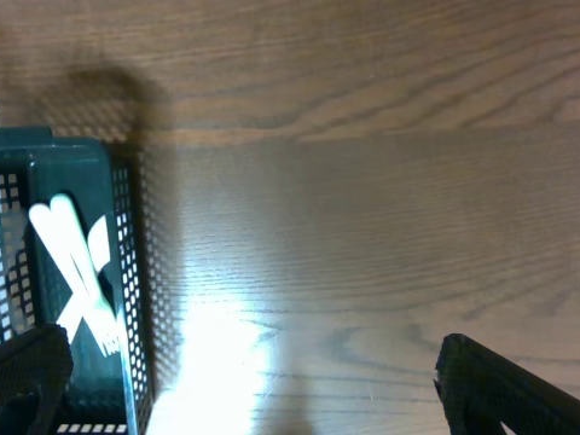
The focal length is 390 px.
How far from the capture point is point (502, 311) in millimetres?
392

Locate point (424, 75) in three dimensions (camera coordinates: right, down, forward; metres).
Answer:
(0.116, -0.124, 0.353)

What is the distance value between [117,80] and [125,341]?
230 millimetres

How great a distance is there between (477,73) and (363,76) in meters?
0.098

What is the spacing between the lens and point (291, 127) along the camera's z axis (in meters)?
0.355

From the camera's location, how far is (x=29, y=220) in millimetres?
351

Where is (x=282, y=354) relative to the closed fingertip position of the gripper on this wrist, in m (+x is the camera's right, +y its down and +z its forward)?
(0.001, 0.102, 0.297)

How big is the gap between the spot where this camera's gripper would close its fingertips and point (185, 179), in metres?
0.287

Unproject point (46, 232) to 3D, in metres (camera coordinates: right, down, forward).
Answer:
(-0.228, 0.014, 0.345)

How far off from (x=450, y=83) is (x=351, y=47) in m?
0.092

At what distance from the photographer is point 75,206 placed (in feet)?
1.155

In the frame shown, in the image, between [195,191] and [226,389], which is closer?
[195,191]

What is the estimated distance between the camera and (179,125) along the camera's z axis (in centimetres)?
35.0

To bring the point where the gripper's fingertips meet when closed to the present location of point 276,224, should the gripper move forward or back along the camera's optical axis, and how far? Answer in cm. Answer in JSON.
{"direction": "forward", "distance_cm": 27.5}

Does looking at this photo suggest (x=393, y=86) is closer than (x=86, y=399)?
Yes

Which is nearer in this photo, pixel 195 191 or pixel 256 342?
pixel 195 191

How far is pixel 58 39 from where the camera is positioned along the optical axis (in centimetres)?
33.2

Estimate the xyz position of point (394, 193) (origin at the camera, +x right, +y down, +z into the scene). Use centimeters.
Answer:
(9.4, -2.2, 36.9)

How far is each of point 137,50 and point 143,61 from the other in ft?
0.035

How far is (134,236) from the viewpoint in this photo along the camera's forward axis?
13.81 inches

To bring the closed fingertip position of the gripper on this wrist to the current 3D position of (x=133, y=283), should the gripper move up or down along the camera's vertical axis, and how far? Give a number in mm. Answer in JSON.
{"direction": "down", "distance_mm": 24}

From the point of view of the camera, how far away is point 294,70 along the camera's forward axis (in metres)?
0.347

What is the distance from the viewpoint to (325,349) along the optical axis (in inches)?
15.44

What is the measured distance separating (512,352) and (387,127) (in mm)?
249

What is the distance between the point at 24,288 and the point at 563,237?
0.503 metres
